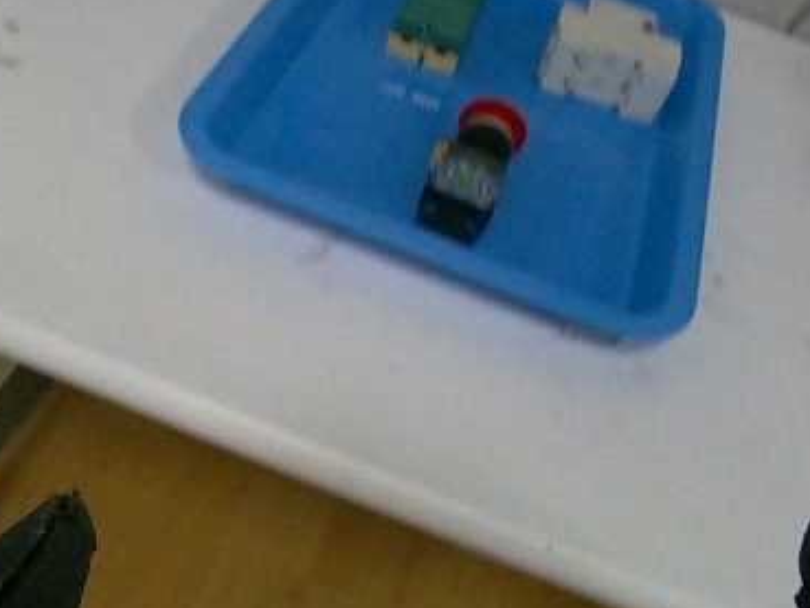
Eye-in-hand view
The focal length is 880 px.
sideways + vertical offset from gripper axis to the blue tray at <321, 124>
Shift 25 mm left and 79 mm down.
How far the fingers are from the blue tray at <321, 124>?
About 400 mm from the blue tray at <321, 124>.
